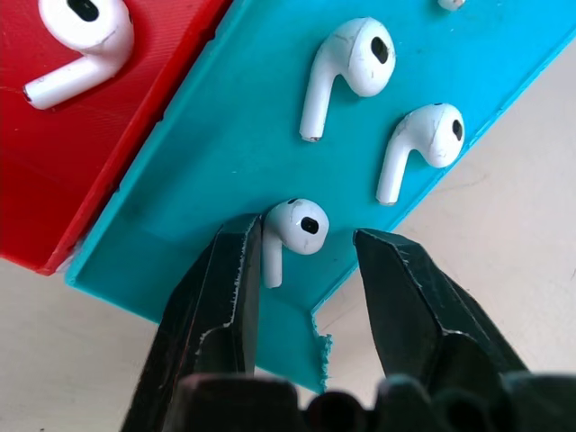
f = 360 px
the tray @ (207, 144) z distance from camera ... 93 millimetres.
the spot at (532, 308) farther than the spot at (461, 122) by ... 53 millimetres.
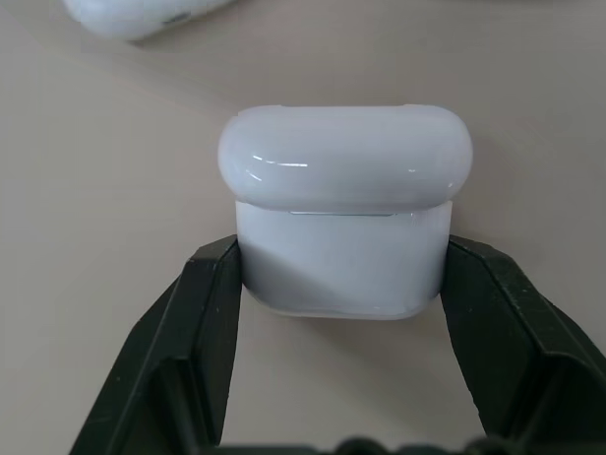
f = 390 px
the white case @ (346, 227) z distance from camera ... 81 millimetres.
